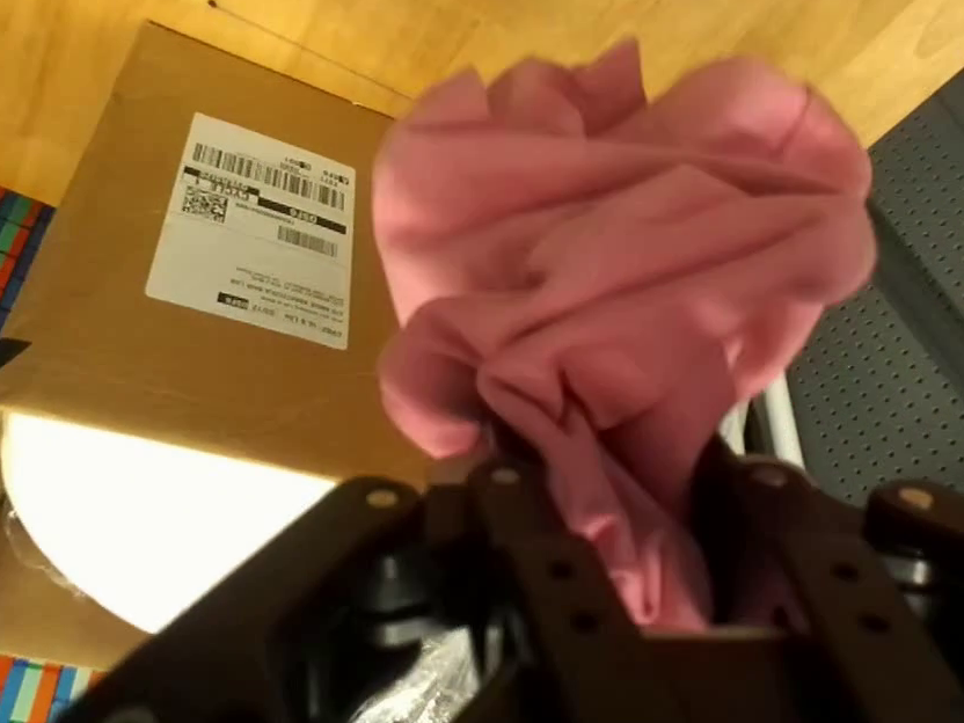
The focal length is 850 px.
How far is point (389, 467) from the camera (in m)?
0.404
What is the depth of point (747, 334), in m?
0.139
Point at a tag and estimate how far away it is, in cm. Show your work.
Position in the image: (253, 258)
Opposite edges: (170, 203), (351, 254)
Apparent span = √((351 − 170)² + (254 − 203)²) = 188 px
Real span ≈ 10.2 cm
Depth = focal length × real span / apparent span = 850 × 10.2 / 188 = 46.1 cm
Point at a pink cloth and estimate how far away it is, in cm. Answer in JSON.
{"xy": [623, 239], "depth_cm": 14.0}
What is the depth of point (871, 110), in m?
0.617
